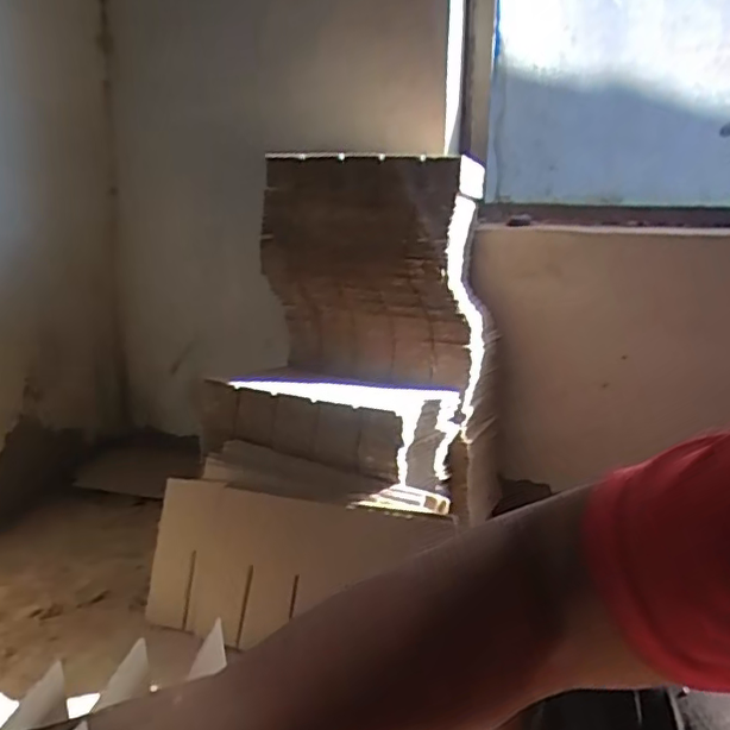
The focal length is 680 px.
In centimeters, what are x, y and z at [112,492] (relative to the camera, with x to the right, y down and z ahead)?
(-41.5, 21.0, 112.2)

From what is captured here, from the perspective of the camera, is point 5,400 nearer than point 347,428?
No

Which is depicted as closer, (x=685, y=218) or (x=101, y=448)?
(x=685, y=218)

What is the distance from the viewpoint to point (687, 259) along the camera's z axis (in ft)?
3.358

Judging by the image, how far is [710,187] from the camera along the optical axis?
1.036 m

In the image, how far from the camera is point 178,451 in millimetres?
1198

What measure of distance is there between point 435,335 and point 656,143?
1.602ft

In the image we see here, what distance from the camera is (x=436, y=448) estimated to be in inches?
34.74

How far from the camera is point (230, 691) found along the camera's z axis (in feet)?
0.799

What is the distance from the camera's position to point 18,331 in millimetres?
1343

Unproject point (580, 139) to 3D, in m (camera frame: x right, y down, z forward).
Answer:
(0.346, -0.361, 1.093)

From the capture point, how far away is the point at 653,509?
0.821ft

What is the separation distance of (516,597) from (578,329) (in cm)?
86.1

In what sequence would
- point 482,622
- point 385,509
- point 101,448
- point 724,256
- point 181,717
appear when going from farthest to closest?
point 101,448 > point 724,256 > point 385,509 > point 482,622 > point 181,717

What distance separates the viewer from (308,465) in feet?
2.617

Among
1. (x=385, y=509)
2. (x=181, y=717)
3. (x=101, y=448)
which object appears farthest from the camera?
(x=101, y=448)

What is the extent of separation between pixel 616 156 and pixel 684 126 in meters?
0.102

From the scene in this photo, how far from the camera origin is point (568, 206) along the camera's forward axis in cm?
110.4

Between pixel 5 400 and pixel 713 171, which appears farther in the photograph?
pixel 5 400

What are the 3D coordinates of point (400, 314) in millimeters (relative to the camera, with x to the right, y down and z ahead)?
(49, -71, 954)

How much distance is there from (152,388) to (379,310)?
2.415 ft

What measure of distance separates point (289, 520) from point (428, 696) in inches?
20.70

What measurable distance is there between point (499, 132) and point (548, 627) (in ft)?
3.341
